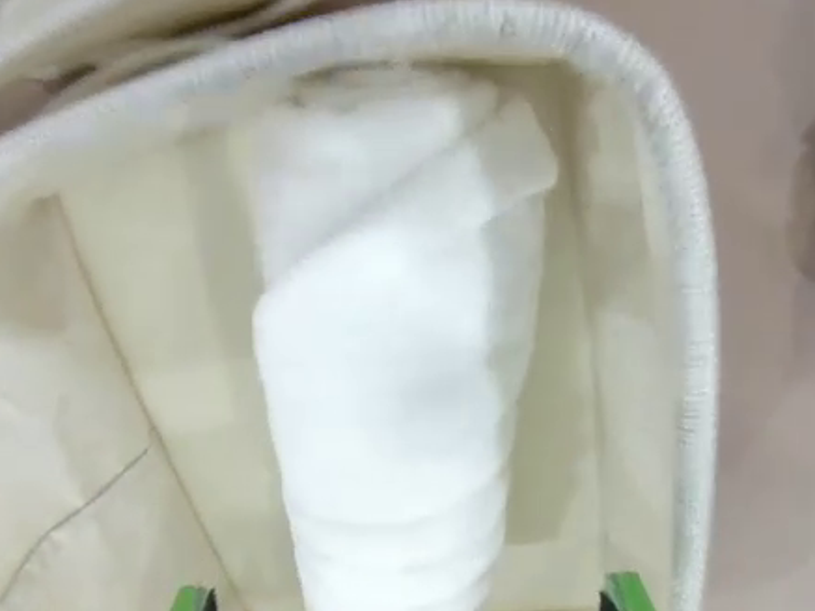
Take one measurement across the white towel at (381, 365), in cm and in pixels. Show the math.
Actual size ≈ 8.2 cm
Edge pixels: (254, 349), (520, 384)
Size in pixels = sqrt((520 - 254)^2 + (384 - 349)^2) = 268 px
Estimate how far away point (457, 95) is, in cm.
15.7
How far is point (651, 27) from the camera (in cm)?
18.9
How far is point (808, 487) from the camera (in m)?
0.274
